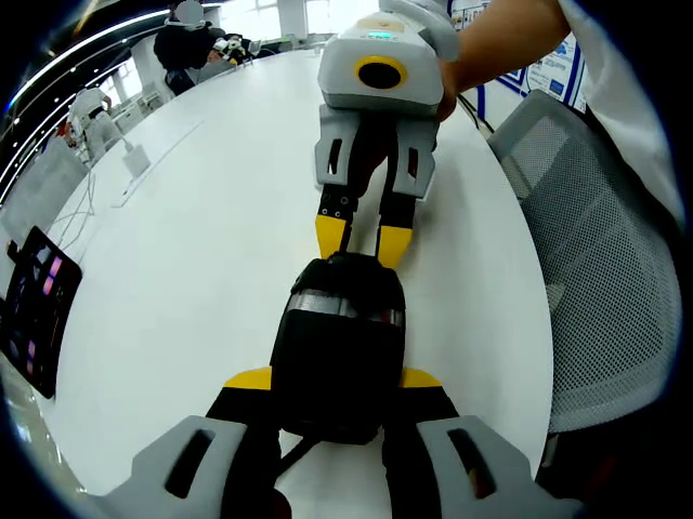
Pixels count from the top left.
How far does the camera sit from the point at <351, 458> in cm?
10.1 centimetres
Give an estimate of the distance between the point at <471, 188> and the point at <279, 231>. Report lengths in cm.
21.6 centimetres
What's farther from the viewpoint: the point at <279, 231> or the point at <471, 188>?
the point at <471, 188>
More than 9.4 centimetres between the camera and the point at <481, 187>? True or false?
true
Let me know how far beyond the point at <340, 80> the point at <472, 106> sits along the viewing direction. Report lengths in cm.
208.8 centimetres
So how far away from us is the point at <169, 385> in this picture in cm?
12.0 centimetres
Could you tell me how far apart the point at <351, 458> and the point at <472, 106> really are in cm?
356.3 centimetres
